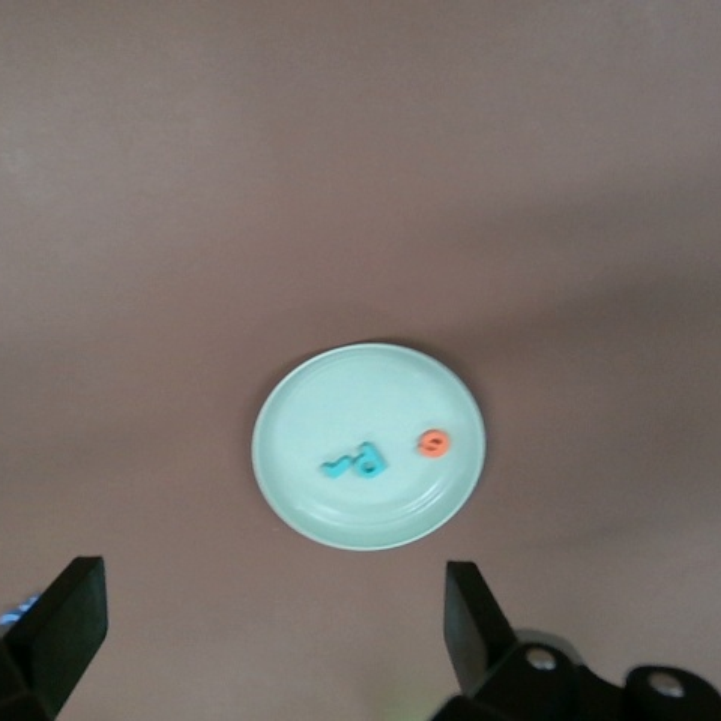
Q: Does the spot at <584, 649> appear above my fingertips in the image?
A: no
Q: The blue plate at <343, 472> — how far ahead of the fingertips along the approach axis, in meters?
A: 0.358
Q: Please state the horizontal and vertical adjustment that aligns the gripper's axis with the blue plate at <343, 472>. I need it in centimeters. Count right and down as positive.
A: 3.6, 8.2
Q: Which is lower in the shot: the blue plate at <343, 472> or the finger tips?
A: the finger tips
